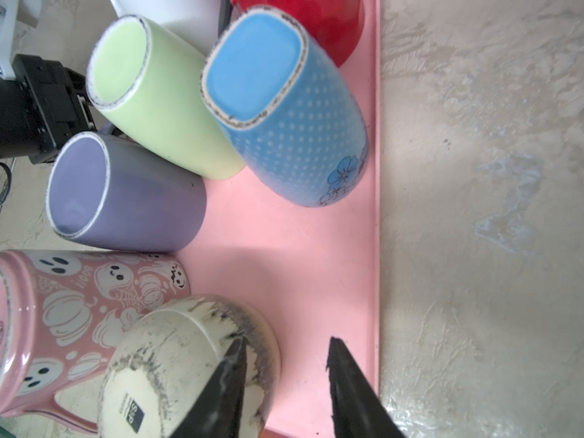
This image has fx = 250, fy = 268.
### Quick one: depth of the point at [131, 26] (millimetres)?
Roughly 152 mm from the viewpoint.

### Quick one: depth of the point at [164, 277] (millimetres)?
Roughly 210 mm from the viewpoint.

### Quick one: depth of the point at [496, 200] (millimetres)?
Roughly 157 mm from the viewpoint.

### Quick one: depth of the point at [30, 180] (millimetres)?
Roughly 369 mm from the viewpoint.

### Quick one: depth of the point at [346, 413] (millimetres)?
Roughly 71 mm from the viewpoint.

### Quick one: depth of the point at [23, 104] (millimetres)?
Roughly 186 mm from the viewpoint.

